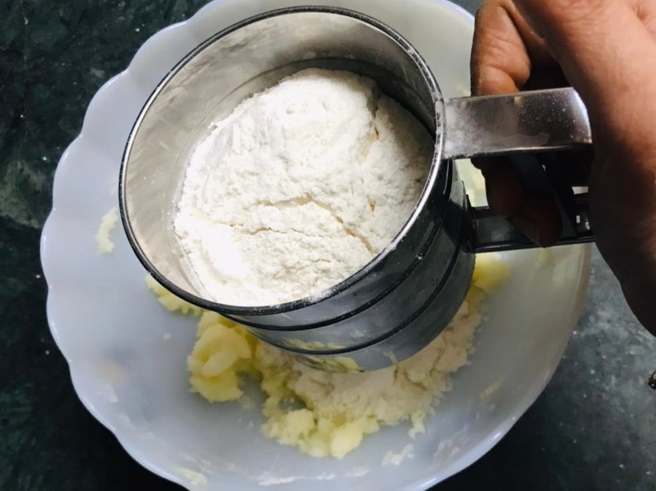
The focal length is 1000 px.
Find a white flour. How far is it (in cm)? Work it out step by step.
Pixel: (301, 187)
Opposite edges: (193, 267), (403, 109)
Size in the image = √((403 − 193)² + (267 − 109)²) = 263 px
Real size ≈ 8.7 cm
Distance = focal length × real size ÷ size in the image = 1000 × 8.7 ÷ 263 = 33.1 cm
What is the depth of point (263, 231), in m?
0.331
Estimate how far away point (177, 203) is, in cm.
35.7
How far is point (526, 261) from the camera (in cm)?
38.0
